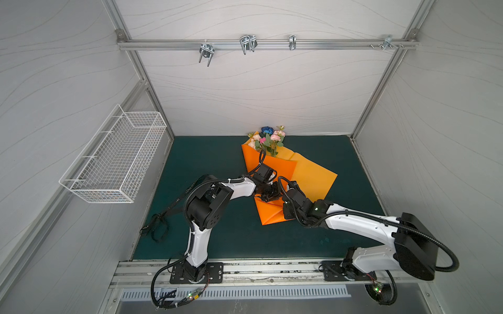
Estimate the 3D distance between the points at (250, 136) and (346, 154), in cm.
59.6
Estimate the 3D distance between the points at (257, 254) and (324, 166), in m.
0.60
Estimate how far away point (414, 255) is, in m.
0.41
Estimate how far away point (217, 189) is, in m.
0.58
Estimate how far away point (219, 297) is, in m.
0.70
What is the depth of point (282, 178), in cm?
71.6
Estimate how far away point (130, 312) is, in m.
0.70
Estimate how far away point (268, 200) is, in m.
0.87
